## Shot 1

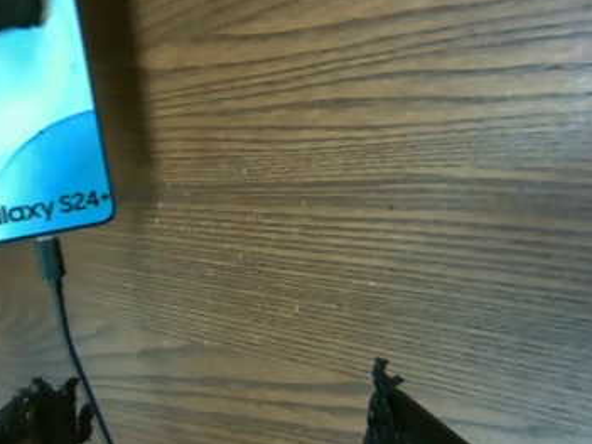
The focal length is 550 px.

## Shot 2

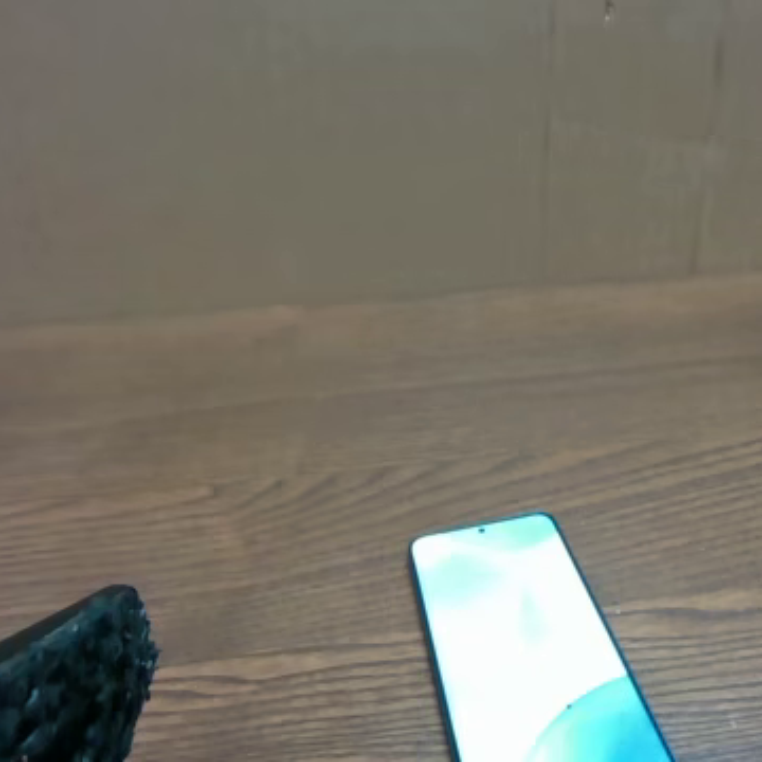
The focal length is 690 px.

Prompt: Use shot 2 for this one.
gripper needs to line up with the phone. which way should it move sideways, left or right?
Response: Right

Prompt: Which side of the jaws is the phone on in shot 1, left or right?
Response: Left

